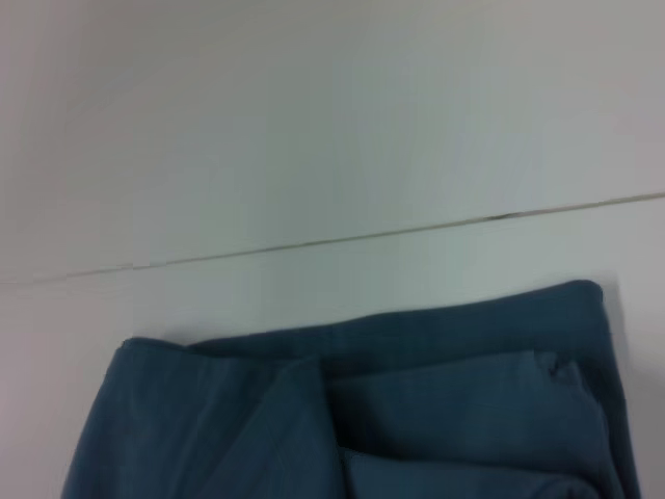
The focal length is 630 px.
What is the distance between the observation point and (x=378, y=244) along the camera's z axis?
1.156 feet

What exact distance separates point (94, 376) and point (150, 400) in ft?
0.270

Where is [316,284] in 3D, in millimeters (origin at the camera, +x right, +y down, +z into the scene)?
(-13, 18, 357)

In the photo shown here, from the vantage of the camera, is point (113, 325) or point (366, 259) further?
point (113, 325)

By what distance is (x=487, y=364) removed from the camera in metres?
0.273

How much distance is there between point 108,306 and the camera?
0.426 meters

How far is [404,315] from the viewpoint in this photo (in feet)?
1.047

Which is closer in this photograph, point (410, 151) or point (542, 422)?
point (542, 422)

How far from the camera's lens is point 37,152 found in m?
0.581

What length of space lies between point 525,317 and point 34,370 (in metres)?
0.322

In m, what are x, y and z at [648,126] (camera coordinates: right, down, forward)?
(0.155, -0.063, 0.318)

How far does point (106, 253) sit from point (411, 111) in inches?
9.45

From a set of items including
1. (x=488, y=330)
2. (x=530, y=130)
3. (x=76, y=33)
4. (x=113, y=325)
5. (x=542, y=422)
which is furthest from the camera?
(x=76, y=33)

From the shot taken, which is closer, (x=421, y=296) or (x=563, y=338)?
(x=563, y=338)

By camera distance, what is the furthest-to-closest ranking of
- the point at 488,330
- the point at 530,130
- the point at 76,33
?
the point at 76,33 > the point at 530,130 > the point at 488,330

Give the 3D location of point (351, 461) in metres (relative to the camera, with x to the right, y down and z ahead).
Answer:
(0.006, 0.089, 0.268)

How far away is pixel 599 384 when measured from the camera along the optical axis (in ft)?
0.847

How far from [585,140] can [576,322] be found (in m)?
0.106

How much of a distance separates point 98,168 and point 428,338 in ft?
1.121

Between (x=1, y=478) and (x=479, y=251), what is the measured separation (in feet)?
1.024

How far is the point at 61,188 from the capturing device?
53.0cm

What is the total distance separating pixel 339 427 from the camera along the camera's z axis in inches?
11.57

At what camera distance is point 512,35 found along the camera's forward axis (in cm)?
39.3
